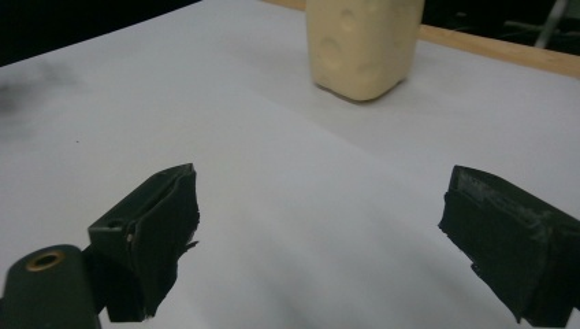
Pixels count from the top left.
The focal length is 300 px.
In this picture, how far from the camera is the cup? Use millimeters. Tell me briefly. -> Around 240 millimeters.
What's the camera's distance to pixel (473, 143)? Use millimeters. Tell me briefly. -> About 232 millimeters.
